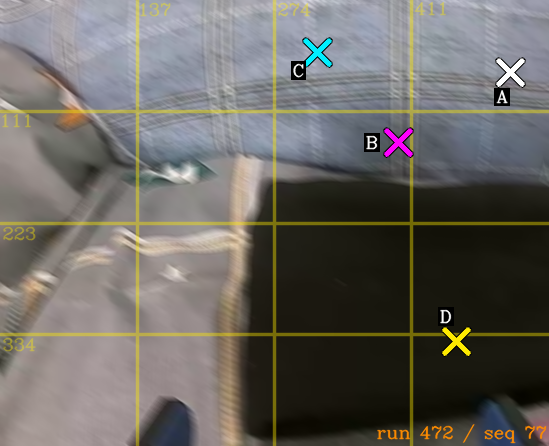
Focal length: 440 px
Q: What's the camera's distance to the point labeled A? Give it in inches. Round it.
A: ~13 in
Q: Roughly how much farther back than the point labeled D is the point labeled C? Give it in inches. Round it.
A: ~7 in
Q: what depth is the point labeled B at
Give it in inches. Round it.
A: ~15 in
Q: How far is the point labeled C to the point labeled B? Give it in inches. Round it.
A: ~4 in
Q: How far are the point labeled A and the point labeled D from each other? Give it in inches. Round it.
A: ~11 in
